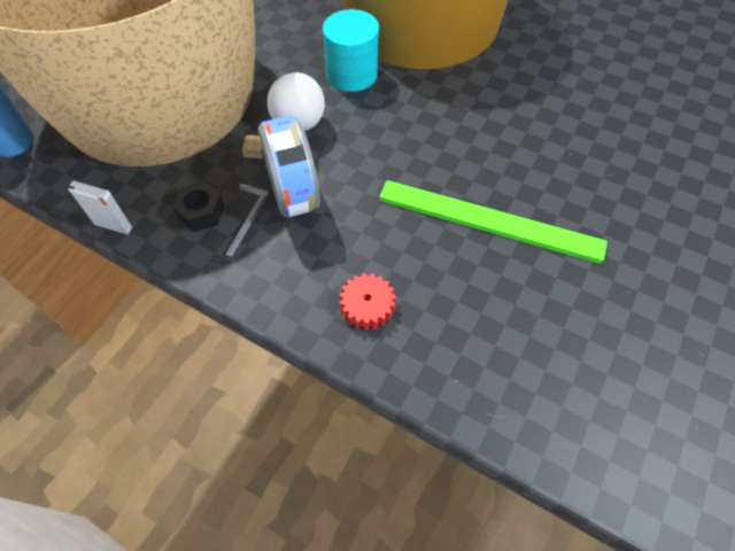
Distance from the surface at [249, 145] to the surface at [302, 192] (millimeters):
121
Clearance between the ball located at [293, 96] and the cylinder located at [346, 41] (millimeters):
38
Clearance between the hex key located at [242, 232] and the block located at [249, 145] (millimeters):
36
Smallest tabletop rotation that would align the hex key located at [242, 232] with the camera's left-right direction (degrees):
69
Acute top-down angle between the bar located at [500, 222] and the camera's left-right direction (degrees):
20
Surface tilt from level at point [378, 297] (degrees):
1
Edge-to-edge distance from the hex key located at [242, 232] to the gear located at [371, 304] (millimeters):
107
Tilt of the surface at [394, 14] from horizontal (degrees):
88
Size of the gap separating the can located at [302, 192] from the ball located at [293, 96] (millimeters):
24
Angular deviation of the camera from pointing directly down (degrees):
30
